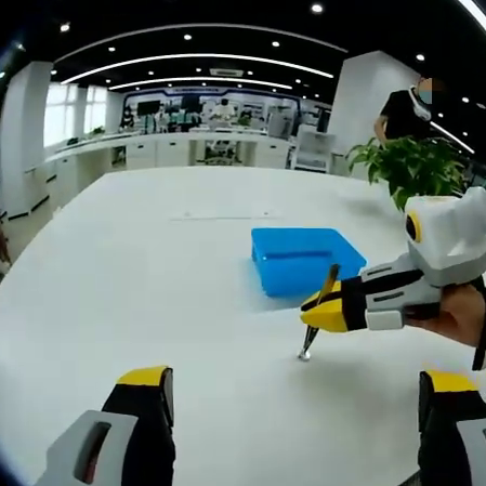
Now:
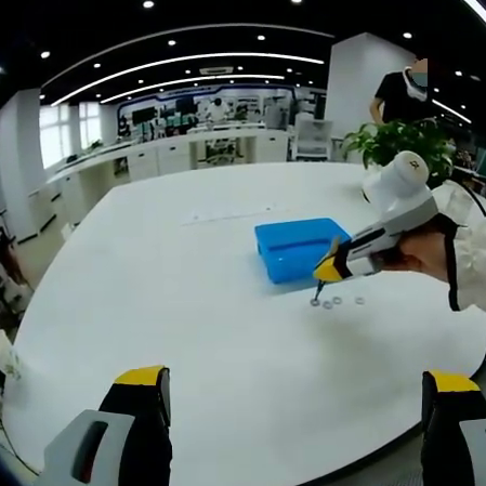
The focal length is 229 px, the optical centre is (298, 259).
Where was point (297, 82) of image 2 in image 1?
[303, 94]
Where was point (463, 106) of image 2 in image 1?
[465, 133]
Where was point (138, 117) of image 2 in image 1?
[142, 109]
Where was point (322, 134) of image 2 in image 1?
[322, 148]
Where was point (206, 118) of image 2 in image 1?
[209, 119]
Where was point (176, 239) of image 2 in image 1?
[165, 234]
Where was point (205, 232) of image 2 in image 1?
[196, 230]
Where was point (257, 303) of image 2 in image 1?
[249, 316]
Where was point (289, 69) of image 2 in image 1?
[298, 80]
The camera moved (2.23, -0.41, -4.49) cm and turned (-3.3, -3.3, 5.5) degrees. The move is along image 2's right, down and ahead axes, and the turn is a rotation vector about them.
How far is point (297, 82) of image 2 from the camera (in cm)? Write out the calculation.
In image 1: (303, 94)
Lens distortion: too large to triangulate
Depth by eye ~ 416.0 cm
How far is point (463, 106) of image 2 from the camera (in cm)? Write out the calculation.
In image 1: (465, 133)
Lens distortion: too large to triangulate
Depth by eye ~ 327.7 cm
